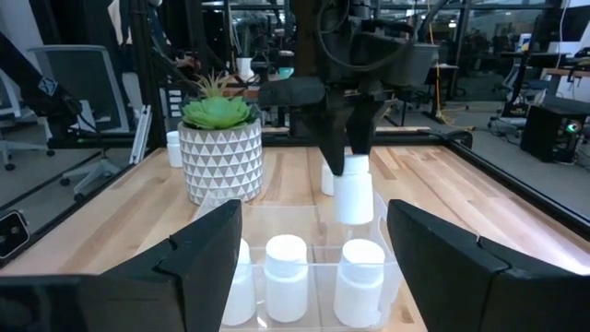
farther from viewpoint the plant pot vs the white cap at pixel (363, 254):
The plant pot
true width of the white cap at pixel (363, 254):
34 millimetres
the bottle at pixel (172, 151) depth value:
612 millimetres
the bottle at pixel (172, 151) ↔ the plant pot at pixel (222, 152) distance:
224 millimetres
